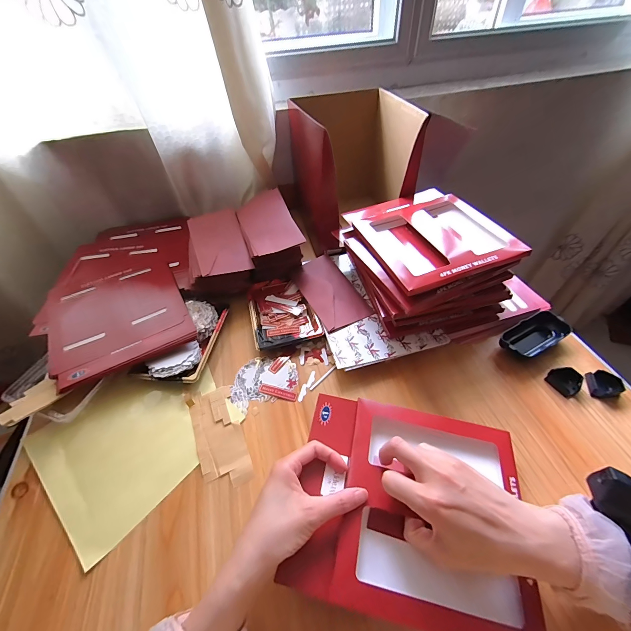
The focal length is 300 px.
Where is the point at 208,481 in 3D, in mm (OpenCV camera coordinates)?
(-133, 206, 375)

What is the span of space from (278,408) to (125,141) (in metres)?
0.618

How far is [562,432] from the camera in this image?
391mm

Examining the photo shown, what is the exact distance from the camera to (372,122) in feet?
2.287

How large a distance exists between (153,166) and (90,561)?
69.1 centimetres

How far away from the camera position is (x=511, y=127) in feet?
3.694

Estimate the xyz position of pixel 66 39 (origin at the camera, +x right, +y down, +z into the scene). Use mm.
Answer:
(-419, -465, 507)

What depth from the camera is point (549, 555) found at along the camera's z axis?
24.2 cm

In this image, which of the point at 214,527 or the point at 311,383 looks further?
the point at 311,383

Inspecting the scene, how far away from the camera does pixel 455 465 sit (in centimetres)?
28.5

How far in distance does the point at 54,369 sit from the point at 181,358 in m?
0.174

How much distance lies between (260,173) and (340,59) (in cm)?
31.2

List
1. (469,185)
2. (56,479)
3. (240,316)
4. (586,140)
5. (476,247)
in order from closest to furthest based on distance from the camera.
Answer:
(56,479), (476,247), (240,316), (586,140), (469,185)

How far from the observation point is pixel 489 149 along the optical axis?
1239 mm

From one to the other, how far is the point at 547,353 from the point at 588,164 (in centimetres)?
97.9

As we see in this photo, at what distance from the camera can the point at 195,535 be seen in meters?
0.339

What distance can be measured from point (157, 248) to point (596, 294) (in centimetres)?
159.2

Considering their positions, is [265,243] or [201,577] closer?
[201,577]

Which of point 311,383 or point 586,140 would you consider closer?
point 311,383

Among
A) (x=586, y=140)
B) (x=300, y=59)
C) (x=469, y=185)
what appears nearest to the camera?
(x=300, y=59)

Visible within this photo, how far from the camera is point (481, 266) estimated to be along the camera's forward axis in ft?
1.360

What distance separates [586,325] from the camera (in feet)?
4.509

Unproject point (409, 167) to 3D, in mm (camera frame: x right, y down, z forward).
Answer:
(171, -268, 548)
